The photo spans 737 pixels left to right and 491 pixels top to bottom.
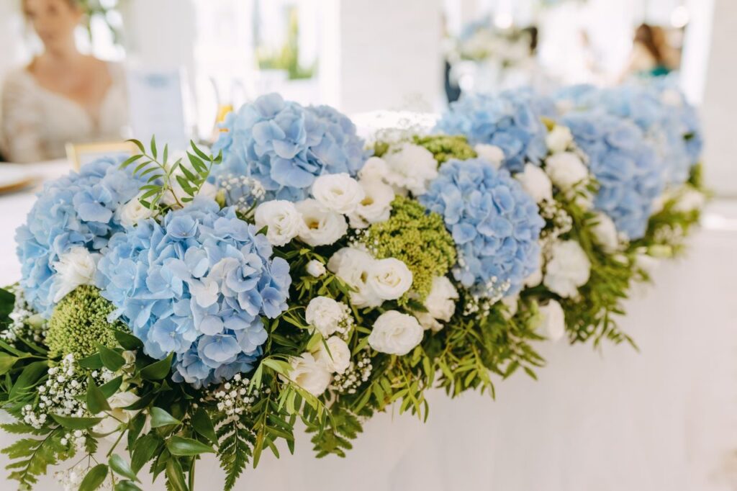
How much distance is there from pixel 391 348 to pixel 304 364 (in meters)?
0.11

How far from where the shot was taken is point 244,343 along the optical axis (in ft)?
1.96

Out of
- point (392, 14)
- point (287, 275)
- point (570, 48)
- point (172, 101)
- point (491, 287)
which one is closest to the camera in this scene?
point (287, 275)

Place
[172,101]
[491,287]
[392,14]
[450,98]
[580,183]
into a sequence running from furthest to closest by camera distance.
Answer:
[450,98], [392,14], [172,101], [580,183], [491,287]

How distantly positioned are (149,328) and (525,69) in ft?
8.20

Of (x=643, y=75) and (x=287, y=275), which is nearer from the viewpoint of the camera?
(x=287, y=275)

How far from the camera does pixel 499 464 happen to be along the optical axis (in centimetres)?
106

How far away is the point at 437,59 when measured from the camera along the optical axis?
222 cm

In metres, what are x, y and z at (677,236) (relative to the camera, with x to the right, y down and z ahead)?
(0.73, -0.02, 1.33)

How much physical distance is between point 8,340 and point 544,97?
1.00 m

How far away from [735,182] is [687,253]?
1.11m

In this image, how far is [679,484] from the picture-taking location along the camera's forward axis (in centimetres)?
135

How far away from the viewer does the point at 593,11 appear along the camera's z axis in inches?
313

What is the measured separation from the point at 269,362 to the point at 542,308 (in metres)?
0.50

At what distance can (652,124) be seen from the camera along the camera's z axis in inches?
50.6

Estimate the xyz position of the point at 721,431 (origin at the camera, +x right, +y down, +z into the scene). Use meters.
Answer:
(0.92, 0.48, 1.46)

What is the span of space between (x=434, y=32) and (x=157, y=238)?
1.83 metres

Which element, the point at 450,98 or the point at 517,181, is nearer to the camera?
the point at 517,181

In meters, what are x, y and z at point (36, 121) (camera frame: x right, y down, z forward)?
(-1.41, -0.53, 2.38)

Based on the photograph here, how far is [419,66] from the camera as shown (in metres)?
2.19

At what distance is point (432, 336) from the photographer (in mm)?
772

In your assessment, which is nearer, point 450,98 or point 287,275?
point 287,275

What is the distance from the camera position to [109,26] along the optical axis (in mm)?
3600
